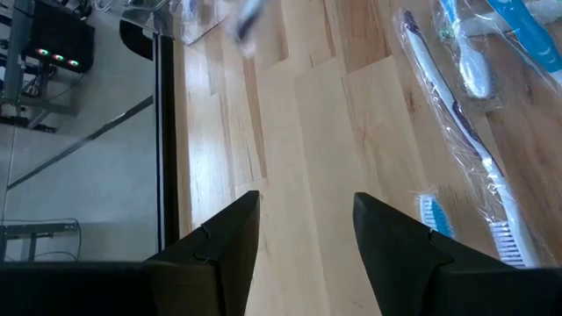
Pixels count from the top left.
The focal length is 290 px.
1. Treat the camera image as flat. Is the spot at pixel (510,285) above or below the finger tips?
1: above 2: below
2
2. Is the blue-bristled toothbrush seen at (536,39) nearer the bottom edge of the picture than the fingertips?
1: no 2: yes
1
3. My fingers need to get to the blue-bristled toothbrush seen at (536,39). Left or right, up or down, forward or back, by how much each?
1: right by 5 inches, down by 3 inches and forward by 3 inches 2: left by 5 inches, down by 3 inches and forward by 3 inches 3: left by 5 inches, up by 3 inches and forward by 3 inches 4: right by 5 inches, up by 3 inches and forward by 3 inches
4
